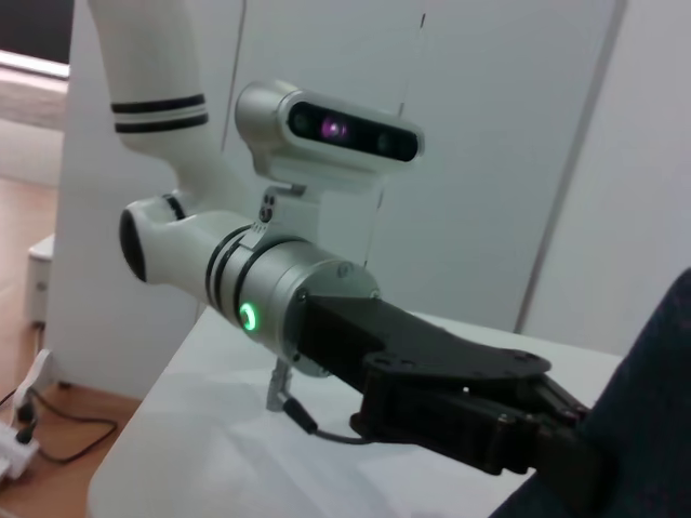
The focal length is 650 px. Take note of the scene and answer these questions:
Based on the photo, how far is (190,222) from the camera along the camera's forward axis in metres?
0.391

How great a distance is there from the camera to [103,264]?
1500 millimetres

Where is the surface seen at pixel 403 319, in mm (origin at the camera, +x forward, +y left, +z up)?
(282, -25, -26)

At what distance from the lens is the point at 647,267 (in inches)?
35.81

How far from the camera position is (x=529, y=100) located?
1.213 metres

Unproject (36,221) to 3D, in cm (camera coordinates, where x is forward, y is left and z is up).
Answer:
(274.7, 127.8, 15.7)

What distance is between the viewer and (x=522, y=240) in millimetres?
1296

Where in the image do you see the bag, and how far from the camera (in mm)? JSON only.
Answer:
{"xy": [649, 433], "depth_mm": 178}

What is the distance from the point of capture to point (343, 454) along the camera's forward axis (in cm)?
42.9

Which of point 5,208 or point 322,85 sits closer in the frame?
point 322,85

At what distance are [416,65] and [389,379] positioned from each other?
1097 millimetres

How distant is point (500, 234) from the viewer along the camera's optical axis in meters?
1.301

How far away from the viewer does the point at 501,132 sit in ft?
4.070

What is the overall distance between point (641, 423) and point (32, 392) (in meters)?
1.617

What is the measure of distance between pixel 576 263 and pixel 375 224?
402 millimetres

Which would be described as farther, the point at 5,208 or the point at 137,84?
the point at 5,208

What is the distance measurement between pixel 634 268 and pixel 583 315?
0.161 m

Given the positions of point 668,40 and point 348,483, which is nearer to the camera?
point 348,483
